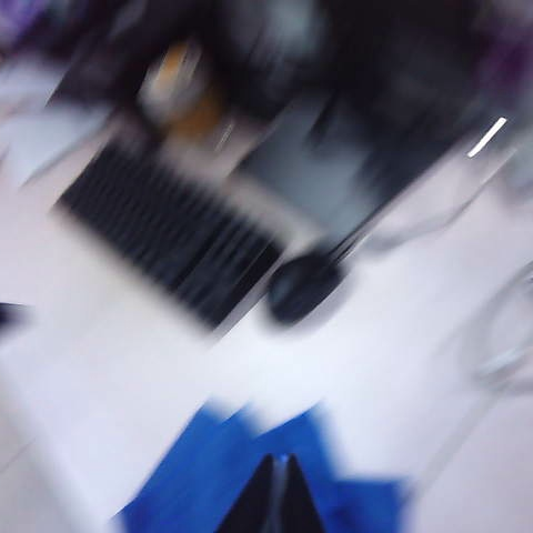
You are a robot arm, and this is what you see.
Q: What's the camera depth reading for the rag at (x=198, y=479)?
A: approximately 48.3 cm
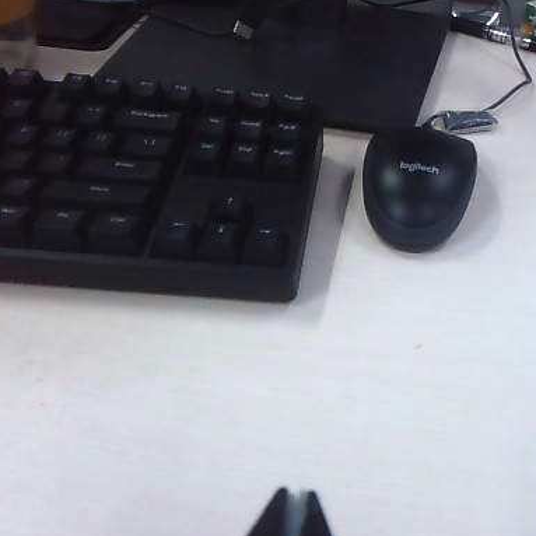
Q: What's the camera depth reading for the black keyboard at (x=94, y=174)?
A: approximately 29.0 cm
